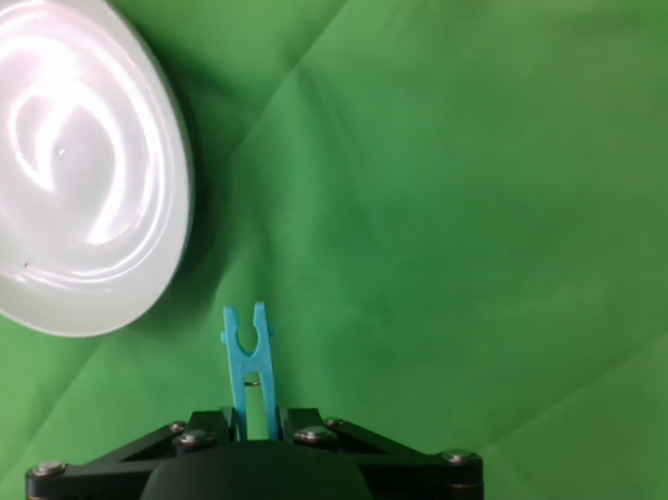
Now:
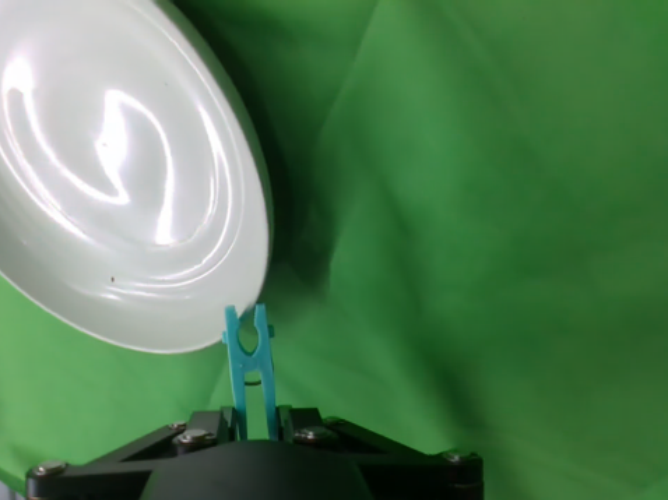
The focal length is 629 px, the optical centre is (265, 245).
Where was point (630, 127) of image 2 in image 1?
[425, 216]
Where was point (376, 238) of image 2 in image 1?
[249, 262]
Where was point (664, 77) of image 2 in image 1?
[448, 188]
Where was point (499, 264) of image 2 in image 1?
[330, 298]
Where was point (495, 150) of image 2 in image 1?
[342, 213]
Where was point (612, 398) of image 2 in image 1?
[388, 417]
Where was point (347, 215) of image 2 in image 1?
[232, 240]
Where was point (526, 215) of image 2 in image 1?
[354, 264]
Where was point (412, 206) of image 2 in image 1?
[280, 242]
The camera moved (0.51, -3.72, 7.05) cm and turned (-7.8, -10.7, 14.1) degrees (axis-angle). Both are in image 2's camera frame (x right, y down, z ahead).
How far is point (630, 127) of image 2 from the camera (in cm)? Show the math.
Same point in image 1: (425, 216)
Lens distortion: small
Without the rotation = (425, 216) rotated by (7.8, 10.7, -14.1) degrees = (537, 68)
Disparity in x = 537 - 630 = -93 px
Pixels from centre = 537 - 265 = 272 px
Depth = (focal length * move right - pixels from centre * move ahead) / disparity = (629 * 0.51 - 272 * 7.05) / (-93) = (320.79 - 1917.6) / (-93) = -1596.81 / (-93) = 17.2 cm
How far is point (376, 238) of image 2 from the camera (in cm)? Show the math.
Same point in image 1: (249, 262)
Lens distortion: small
Without the rotation = (249, 262) rotated by (7.8, 10.7, -14.1) degrees = (361, 165)
Disparity in y = 165 - 238 = -73 px
Pixels from centre = 165 - 245 = -80 px
Depth = (focal length * move down - pixels from centre * move ahead) / disparity = (629 * (-3.72) - (-80) * 7.05) / (-73) = (-2339.88 - (-564)) / (-73) = -1775.88 / (-73) = 24.3 cm
